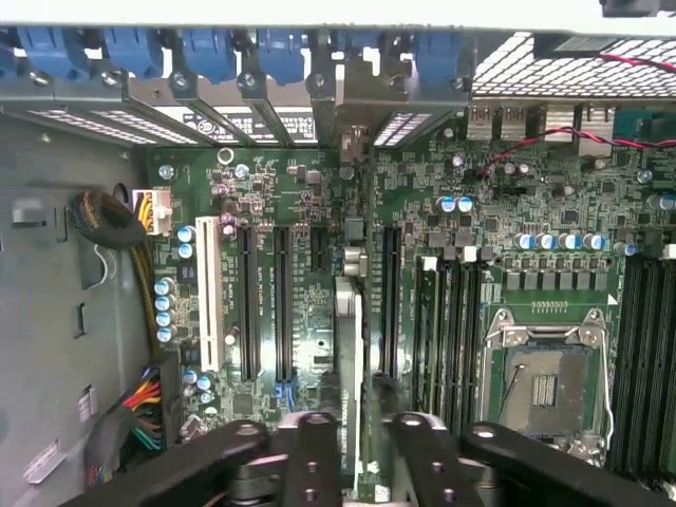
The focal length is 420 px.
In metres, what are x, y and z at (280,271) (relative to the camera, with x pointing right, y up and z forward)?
(-0.032, -0.008, 0.236)

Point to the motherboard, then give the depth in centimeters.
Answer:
[306, 264], 23.9 centimeters

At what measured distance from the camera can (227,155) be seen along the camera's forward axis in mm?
231

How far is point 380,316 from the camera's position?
0.242 metres

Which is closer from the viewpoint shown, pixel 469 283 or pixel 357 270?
pixel 357 270

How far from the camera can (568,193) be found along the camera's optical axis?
22.4 cm

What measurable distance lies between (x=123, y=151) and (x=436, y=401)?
0.225 m

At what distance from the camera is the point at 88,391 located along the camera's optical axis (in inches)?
7.40

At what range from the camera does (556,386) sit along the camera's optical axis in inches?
9.84

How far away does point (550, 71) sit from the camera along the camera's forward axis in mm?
156

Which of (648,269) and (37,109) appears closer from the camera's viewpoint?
(37,109)

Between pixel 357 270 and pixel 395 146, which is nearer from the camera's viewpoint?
pixel 357 270

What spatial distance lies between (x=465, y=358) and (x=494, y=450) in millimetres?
160

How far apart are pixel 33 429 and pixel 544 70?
23.3 cm

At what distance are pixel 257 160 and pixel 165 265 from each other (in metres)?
0.080

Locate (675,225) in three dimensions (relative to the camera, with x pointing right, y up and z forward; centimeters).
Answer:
(19.7, 1.9, 23.9)

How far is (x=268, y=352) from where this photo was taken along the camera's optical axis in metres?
0.244

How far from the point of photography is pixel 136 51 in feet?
0.357
